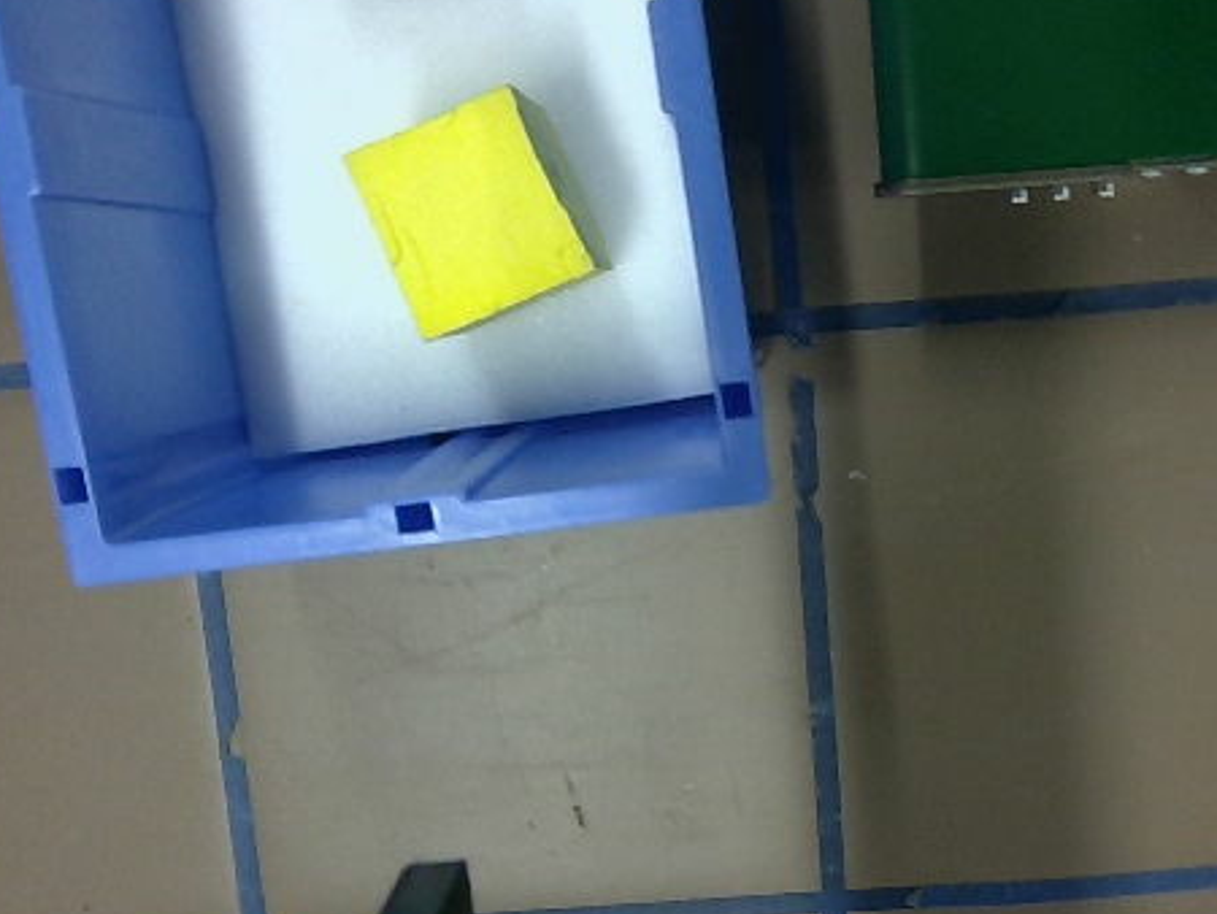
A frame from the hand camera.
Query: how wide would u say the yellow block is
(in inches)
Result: 2.3
